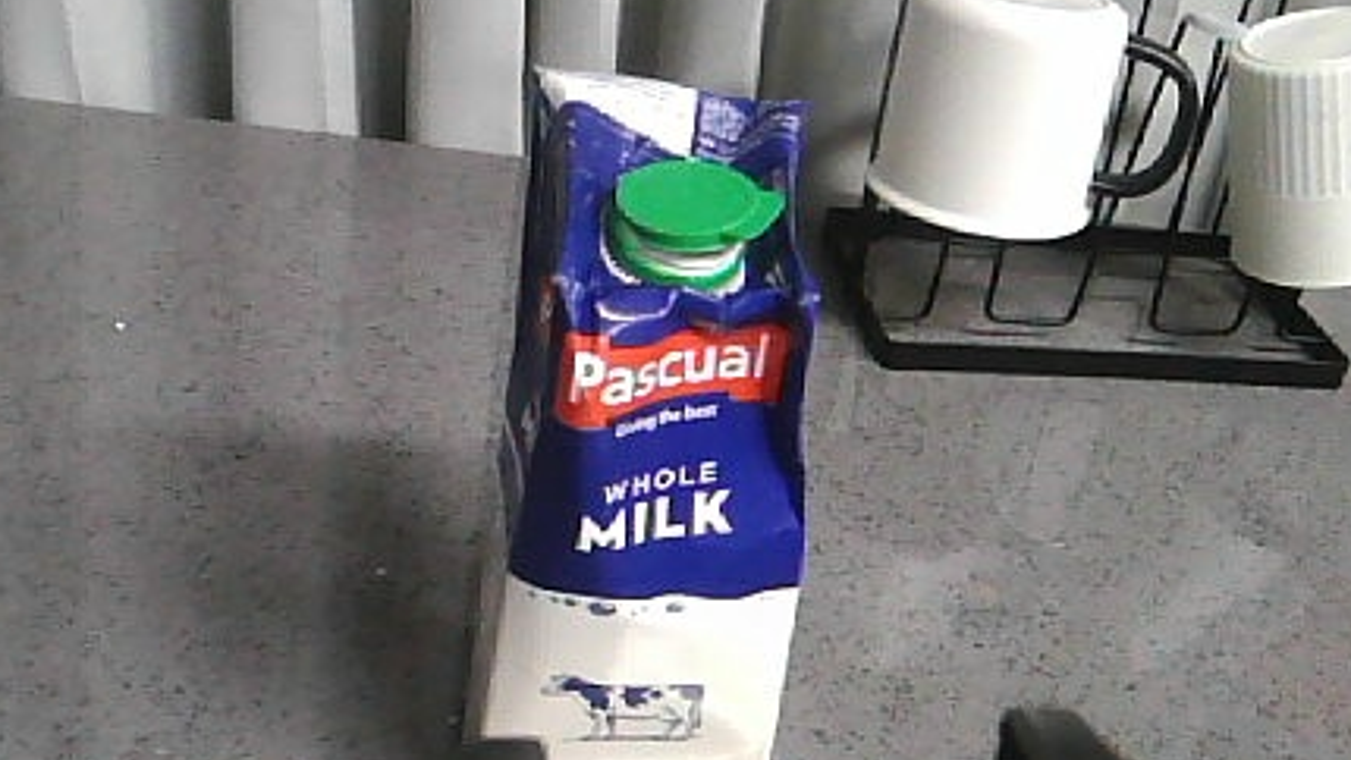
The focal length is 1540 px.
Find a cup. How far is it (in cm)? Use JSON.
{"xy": [997, 108], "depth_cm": 58.9}
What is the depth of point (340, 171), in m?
0.73
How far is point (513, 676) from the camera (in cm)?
35.3
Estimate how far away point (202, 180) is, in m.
0.70
